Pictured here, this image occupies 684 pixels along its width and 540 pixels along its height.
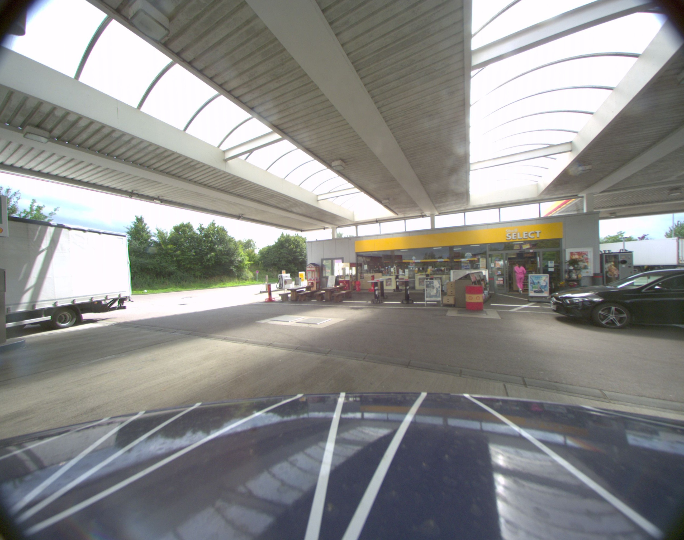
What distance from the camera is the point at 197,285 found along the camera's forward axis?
2806 cm

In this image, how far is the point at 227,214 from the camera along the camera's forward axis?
13416 millimetres

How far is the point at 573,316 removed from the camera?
6.34 m

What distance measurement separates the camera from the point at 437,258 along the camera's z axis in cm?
2259

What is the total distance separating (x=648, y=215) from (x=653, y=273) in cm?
1492

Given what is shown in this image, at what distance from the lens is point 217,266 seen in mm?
32306

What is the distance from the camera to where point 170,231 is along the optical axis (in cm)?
2777

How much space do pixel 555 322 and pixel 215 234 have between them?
34.2 meters

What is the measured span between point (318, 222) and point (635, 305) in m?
14.0

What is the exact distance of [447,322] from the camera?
24.9ft

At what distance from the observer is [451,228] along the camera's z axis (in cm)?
1441

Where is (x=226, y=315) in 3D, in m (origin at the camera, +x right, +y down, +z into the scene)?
(-5.36, 1.94, 10.96)

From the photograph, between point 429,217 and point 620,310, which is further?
point 429,217

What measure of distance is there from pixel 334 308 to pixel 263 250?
33.8 meters

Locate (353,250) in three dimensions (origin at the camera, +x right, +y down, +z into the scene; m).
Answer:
(0.74, -1.65, 17.53)

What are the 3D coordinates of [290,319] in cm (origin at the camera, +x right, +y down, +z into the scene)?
(-199, 174, 900)

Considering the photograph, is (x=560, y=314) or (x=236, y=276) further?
(x=236, y=276)

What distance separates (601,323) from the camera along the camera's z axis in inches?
239

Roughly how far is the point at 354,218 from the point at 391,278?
4.87m

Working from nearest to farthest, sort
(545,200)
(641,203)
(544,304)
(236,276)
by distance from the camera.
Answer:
1. (544,304)
2. (545,200)
3. (641,203)
4. (236,276)

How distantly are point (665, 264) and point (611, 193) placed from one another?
2649 cm

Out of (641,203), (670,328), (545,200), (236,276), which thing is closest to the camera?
(670,328)
